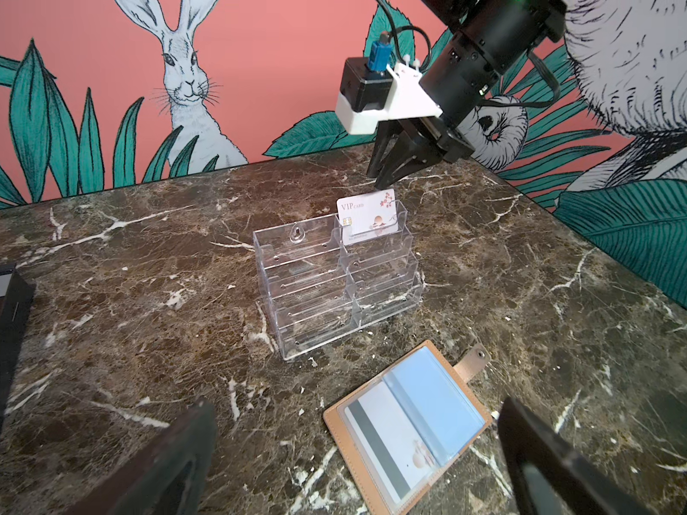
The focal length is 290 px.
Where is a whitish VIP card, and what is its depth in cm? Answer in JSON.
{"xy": [366, 213], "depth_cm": 37.9}
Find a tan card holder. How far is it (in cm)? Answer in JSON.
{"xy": [381, 498], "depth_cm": 25.7}
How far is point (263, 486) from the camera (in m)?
0.256
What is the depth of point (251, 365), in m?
0.322
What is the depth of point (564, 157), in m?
0.652
